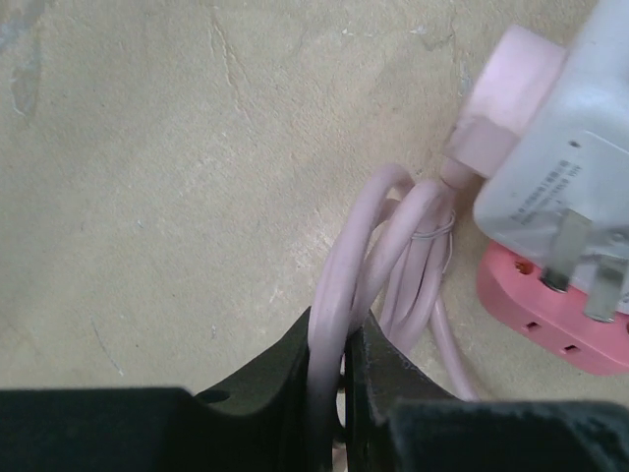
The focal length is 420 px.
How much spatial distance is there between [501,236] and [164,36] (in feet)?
0.51

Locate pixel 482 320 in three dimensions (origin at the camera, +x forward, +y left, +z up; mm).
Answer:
(170, -70, -35)

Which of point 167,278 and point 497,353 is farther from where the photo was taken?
point 167,278

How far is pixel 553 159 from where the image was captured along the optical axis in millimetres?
82

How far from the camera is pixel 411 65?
0.16 metres

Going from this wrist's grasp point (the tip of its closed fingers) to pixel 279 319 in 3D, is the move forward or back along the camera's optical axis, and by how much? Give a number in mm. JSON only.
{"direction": "forward", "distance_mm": 44}

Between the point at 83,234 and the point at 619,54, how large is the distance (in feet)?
0.70

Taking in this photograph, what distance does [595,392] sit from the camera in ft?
0.54

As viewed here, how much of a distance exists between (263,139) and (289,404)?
12.7 cm

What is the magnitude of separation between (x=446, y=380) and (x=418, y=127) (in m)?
0.11

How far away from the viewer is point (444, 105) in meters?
0.16

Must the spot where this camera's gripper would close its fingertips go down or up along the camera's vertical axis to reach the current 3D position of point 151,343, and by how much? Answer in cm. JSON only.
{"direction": "down", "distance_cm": 2.6}

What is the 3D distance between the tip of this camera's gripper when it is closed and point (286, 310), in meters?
0.05

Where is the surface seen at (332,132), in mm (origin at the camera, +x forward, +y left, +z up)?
(170, -8, 42)

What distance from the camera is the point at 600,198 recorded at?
0.08 m

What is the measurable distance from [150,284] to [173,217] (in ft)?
0.11

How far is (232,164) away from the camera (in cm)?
18.3

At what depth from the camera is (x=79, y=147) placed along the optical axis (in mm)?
199

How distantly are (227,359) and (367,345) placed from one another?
0.12m

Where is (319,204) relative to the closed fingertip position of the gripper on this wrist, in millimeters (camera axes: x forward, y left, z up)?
(29, 6, 39)

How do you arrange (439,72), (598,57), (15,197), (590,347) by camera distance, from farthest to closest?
(15,197), (439,72), (590,347), (598,57)

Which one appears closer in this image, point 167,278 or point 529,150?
point 529,150

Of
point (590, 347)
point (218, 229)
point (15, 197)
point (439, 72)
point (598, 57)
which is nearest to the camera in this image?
point (598, 57)

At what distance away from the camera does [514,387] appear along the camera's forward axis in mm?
172

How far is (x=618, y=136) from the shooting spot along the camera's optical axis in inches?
2.81

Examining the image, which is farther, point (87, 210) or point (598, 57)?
point (87, 210)

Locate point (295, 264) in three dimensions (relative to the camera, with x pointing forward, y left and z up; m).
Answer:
(0.185, 0.008, -0.012)
